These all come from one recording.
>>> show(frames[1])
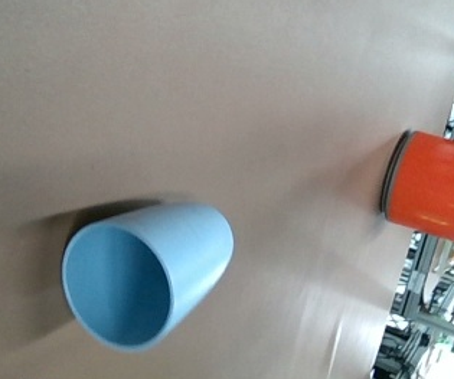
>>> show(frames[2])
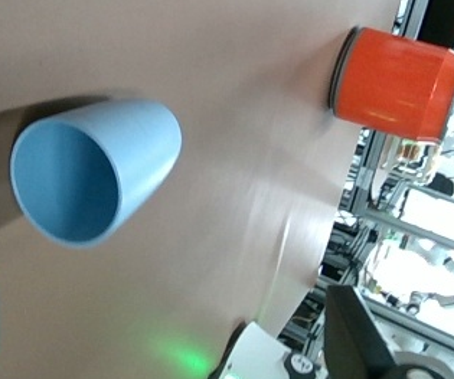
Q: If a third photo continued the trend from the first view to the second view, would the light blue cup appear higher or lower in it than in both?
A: Higher.
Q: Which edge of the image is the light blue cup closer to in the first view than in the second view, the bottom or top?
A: Bottom.
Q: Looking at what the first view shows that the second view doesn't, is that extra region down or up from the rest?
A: Up.
